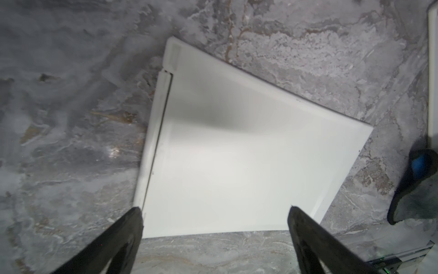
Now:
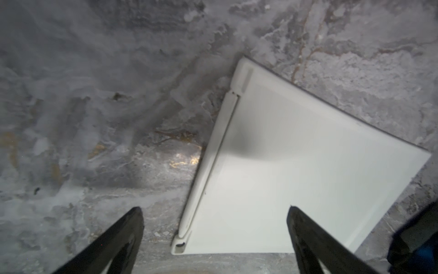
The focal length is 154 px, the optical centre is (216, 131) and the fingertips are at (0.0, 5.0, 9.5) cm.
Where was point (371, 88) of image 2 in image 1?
[306, 66]
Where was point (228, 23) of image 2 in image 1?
[152, 3]
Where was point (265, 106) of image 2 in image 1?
[201, 84]
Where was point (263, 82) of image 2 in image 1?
[195, 60]
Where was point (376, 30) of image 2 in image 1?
[301, 12]
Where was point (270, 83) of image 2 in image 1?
[203, 62]
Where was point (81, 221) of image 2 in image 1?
[23, 210]
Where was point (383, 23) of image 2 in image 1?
[306, 5]
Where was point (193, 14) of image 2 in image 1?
out of view
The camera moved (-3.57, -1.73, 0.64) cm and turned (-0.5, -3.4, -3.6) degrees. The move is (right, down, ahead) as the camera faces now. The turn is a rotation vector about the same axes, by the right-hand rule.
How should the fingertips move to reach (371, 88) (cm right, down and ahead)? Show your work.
Match in image 1: (306, 66)
Lens distortion: small
With the camera's turn undone = (306, 66) rotated by (0.5, 3.4, 3.6) degrees = (323, 68)
Disparity in x = 323 - 371 = -48 px
Pixels from centre = 323 - 216 = 107 px
Depth = (focal length * move right - pixels from centre * move ahead) / disparity = (154 * (-3.57) - 107 * 0.64) / (-48) = (-549.78 - 68.48) / (-48) = -618.26 / (-48) = 12.9 cm
Right of the camera ≈ 13.0 cm
Down from the camera ≈ -3.3 cm
From the fingertips = (right, down, depth) - fingertips = (13.0, -3.3, 12.9) - (0.0, 5.0, 9.5) = (13.0, -8.3, 3.4) cm
Between the fingers? no
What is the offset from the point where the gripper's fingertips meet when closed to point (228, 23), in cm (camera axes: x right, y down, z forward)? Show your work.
Match in image 1: (152, 3)
Lens distortion: small
With the camera's turn undone = (152, 3) rotated by (0.5, 3.4, 3.6) degrees = (170, 0)
Disparity in x = 170 - 228 = -58 px
Pixels from centre = 170 - 216 = -46 px
Depth = (focal length * move right - pixels from centre * move ahead) / disparity = (154 * (-3.57) - (-46) * 0.64) / (-58) = (-549.78 - (-29.44)) / (-58) = -520.34 / (-58) = 9.0 cm
Right of the camera ≈ 0.7 cm
Down from the camera ≈ -5.9 cm
From the fingertips = (right, down, depth) - fingertips = (0.7, -5.9, 9.0) - (0.0, 5.0, 9.5) = (0.7, -10.9, -0.5) cm
Between the fingers? no
